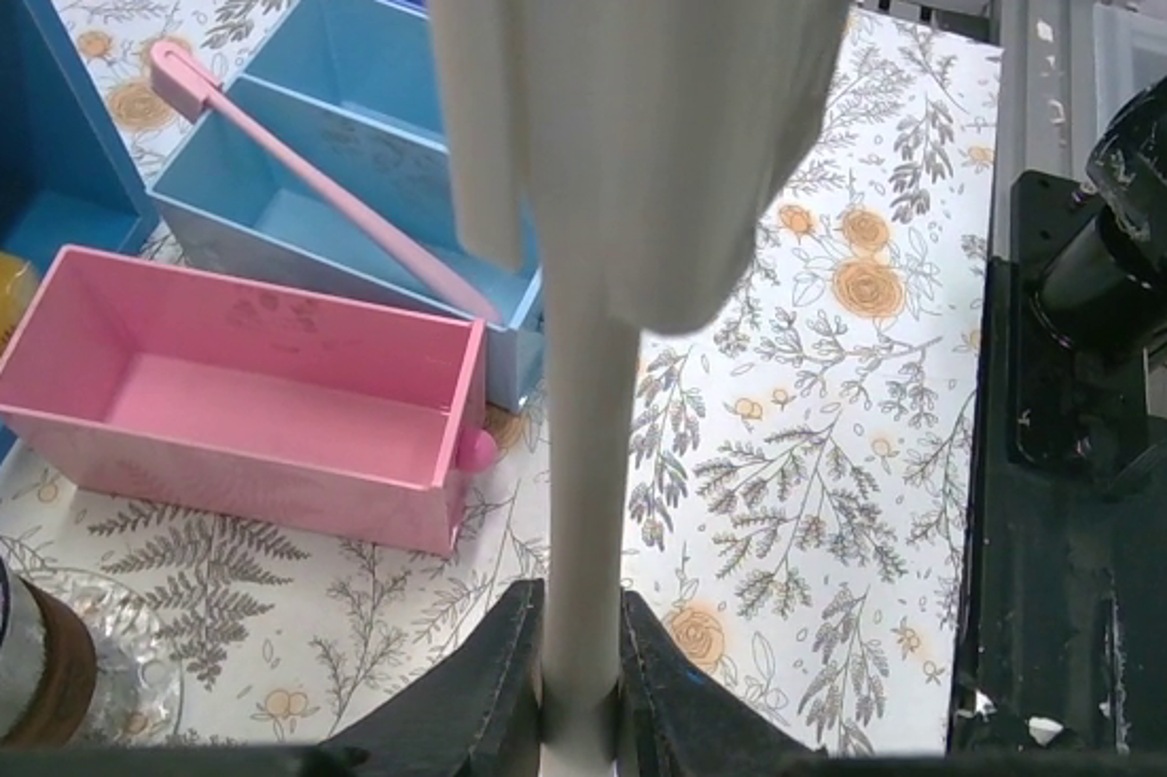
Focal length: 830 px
Tip to tip, the pink bin at (291,407) measures about 180mm.
From the viewpoint of this photo, the blue bin at (342,83) is 440mm away.
The span of the pink bin at (291,407) from edge to edge is 94mm.
Measured from the camera, the pink bin at (291,407) is 375mm away.
